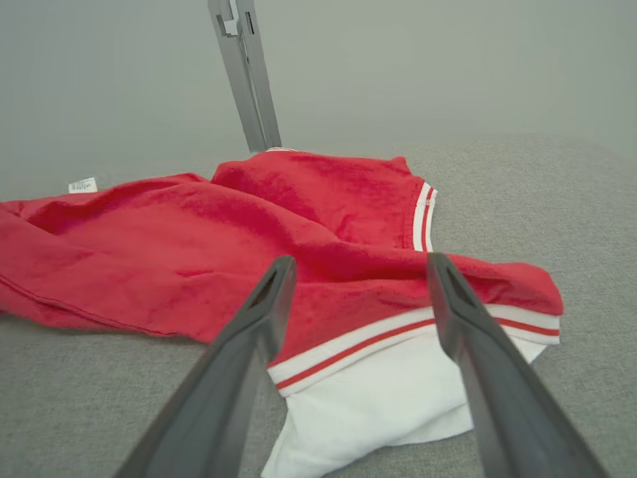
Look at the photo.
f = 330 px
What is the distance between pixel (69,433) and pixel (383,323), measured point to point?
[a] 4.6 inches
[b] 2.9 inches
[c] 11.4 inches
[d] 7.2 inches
d
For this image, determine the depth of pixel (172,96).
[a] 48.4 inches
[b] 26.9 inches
b
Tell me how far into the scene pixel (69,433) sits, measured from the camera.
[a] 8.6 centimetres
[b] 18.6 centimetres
b
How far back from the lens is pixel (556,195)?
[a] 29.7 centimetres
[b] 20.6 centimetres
a
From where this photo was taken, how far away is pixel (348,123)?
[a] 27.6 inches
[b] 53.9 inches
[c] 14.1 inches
a
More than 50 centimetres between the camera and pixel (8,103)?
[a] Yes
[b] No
a
